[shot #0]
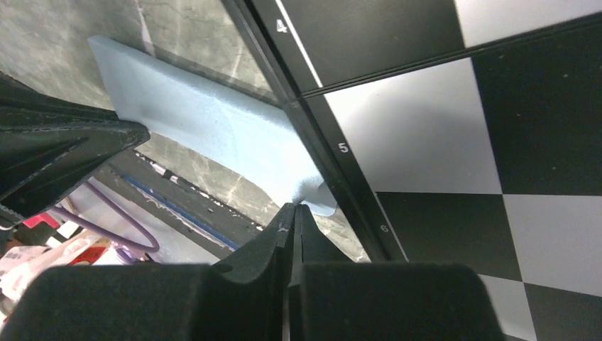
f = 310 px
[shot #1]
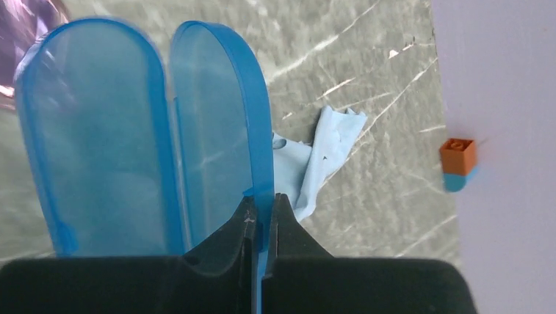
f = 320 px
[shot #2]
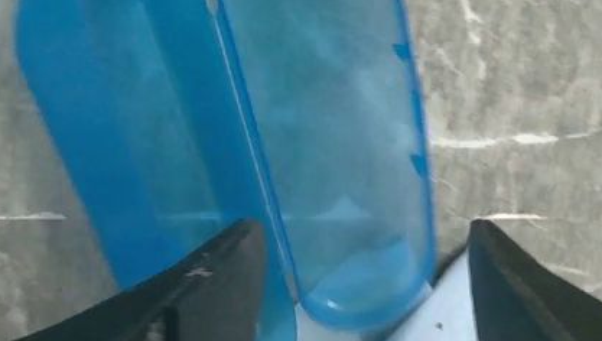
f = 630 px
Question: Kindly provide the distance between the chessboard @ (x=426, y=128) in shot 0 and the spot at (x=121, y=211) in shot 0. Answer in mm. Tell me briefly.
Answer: That's roughly 465 millimetres.

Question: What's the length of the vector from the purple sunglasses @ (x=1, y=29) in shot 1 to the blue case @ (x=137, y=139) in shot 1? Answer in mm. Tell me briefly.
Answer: They're about 78 millimetres apart.

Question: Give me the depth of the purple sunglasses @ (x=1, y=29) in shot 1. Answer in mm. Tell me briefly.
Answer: Its depth is about 148 millimetres.

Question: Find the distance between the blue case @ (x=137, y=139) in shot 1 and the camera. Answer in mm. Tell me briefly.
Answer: I'd say 188 millimetres.

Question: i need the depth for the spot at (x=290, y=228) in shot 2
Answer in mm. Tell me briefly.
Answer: Somewhere near 239 millimetres.

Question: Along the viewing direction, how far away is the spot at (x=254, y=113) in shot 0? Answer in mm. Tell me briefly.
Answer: The camera is 129 millimetres from the spot at (x=254, y=113) in shot 0.

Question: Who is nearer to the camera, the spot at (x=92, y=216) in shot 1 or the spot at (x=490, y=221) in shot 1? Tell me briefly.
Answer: The spot at (x=92, y=216) in shot 1, it seems.

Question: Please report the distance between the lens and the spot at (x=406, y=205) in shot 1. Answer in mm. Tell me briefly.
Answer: The spot at (x=406, y=205) in shot 1 sits about 391 millimetres away.

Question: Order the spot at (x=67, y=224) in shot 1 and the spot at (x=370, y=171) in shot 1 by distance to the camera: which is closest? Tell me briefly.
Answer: Pretty sure it's the spot at (x=67, y=224) in shot 1.

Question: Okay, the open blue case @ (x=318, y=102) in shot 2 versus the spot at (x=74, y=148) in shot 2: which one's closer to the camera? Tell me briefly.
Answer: The spot at (x=74, y=148) in shot 2, it seems.

